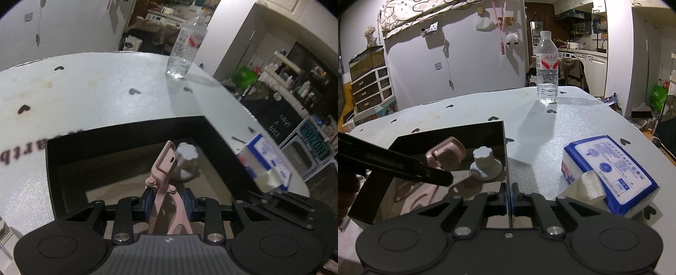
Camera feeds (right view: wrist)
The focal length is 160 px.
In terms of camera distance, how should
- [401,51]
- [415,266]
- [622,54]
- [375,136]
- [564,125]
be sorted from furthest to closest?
[622,54], [401,51], [375,136], [564,125], [415,266]

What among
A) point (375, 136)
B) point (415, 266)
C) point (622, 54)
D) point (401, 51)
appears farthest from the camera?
point (622, 54)

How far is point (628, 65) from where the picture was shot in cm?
106.2

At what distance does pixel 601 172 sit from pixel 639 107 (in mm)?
1672

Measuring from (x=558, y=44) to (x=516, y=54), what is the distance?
86.98 inches

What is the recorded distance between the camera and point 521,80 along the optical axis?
113.4 cm

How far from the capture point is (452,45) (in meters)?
0.914

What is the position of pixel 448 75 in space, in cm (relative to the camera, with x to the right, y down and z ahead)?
(-46.9, -54.0, 104.2)

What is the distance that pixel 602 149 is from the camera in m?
0.178

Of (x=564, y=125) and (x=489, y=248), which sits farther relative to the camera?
(x=564, y=125)

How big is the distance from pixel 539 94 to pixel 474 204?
44.3 centimetres

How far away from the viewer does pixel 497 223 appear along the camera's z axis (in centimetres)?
15.4

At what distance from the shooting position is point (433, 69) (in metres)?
0.997

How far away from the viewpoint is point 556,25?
2421 millimetres

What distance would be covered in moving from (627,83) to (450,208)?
5.701ft

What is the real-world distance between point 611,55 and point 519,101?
157.7 cm

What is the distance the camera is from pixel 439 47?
0.900 metres

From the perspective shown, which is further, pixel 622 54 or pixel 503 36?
pixel 622 54

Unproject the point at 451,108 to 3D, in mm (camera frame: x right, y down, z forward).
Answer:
(-202, -130, 501)

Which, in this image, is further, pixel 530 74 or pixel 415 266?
pixel 530 74

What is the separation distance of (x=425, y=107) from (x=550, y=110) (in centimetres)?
48.3

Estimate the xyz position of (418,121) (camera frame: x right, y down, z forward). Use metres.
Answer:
(-0.298, -0.081, 0.445)

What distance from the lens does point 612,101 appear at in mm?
1368
